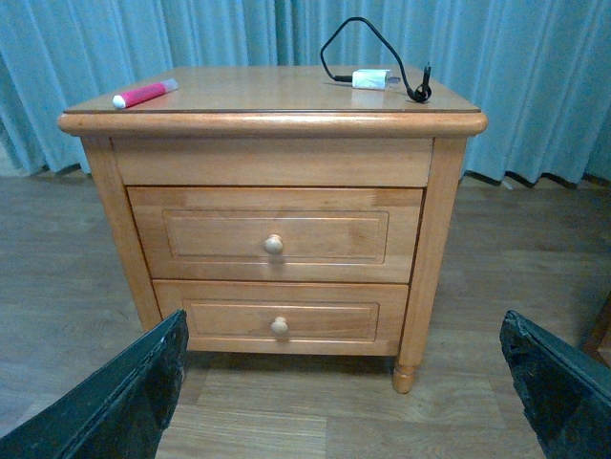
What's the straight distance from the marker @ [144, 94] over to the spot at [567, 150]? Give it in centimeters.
140.3

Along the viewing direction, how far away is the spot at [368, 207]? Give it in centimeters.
47.8

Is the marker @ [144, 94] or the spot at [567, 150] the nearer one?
marker @ [144, 94]

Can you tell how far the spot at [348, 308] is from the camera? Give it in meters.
0.565

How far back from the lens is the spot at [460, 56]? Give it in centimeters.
119.3

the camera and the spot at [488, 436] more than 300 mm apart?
Yes

